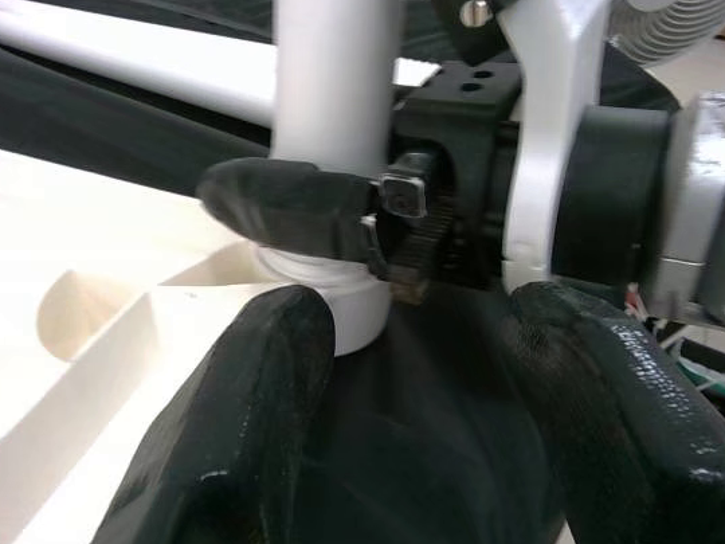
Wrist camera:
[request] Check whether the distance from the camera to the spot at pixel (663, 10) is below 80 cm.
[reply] Yes
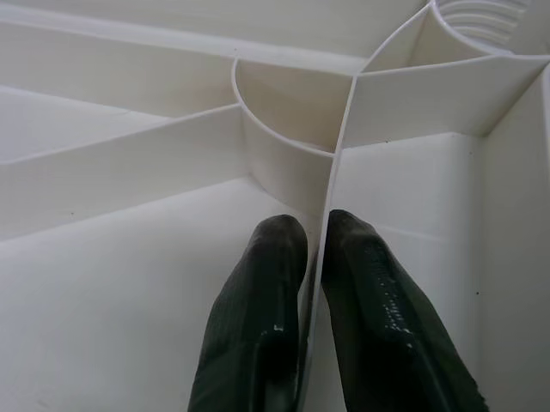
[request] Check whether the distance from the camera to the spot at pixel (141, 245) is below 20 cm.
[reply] Yes
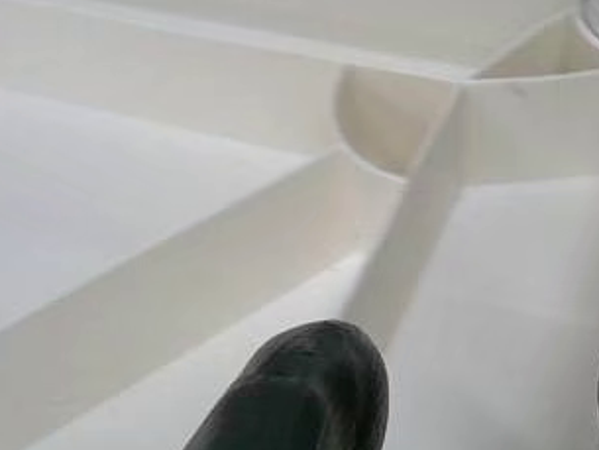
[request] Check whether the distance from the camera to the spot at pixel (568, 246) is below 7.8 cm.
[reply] No
